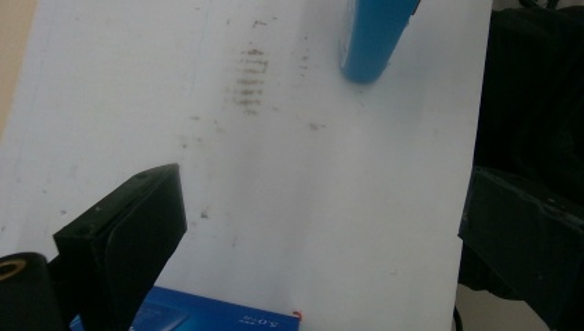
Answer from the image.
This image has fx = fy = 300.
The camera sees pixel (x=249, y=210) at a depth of 30.4 cm.
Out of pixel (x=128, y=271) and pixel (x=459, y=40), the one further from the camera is pixel (x=459, y=40).
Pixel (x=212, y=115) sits 31.7 cm from the camera.
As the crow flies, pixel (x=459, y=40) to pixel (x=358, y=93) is 11.9 cm.
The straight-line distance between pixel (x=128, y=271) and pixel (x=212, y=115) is 26.6 cm.
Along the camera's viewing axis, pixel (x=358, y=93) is 31.0 cm out.
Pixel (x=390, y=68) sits 31.1 cm from the camera.
